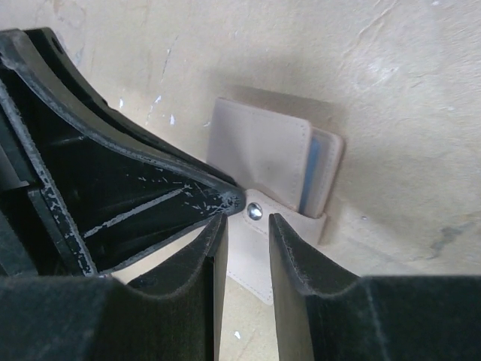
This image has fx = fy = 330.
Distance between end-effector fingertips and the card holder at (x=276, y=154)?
about 4.0 centimeters
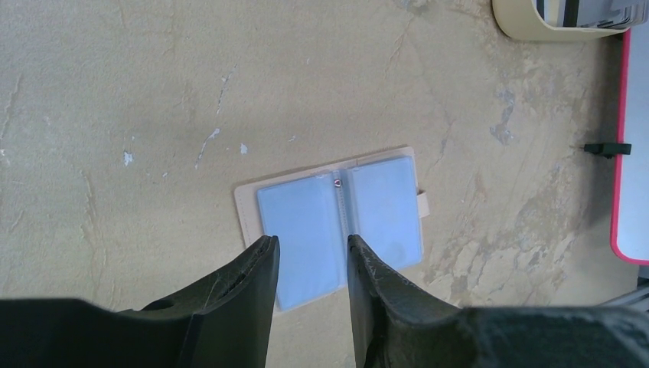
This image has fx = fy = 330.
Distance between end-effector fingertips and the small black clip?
about 41.8 centimeters
